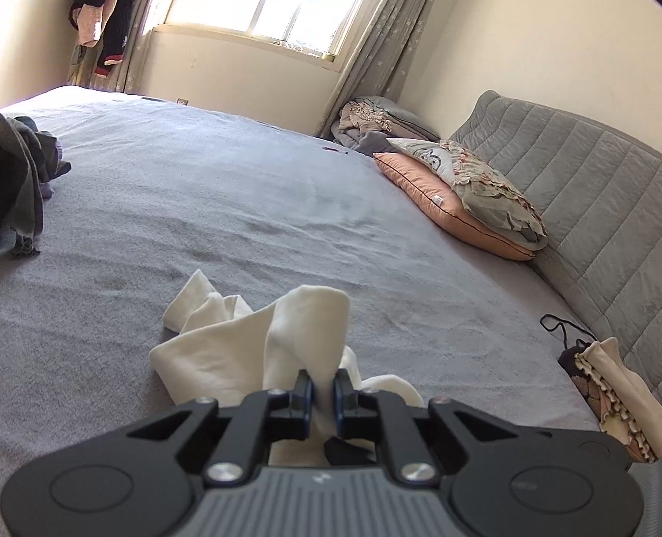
the grey bed @ <235, 199> vs the quilted headboard @ <589, 176> closest: The grey bed.
the spot at <315, 230> vs the spot at <79, 420> closest: The spot at <79, 420>.
the spot at <129, 208> vs the spot at <227, 358> closest: The spot at <227, 358>.
the spot at <595, 255> vs the spot at <499, 133> closest: The spot at <595, 255>.
the quilted headboard @ <589, 176> / the spot at <364, 374> distance: 43.3in.
distance camera to the spot at <364, 374>: 12.8in.
distance the grey bed @ <235, 199> to the spot at <227, 358>: 16.2in.
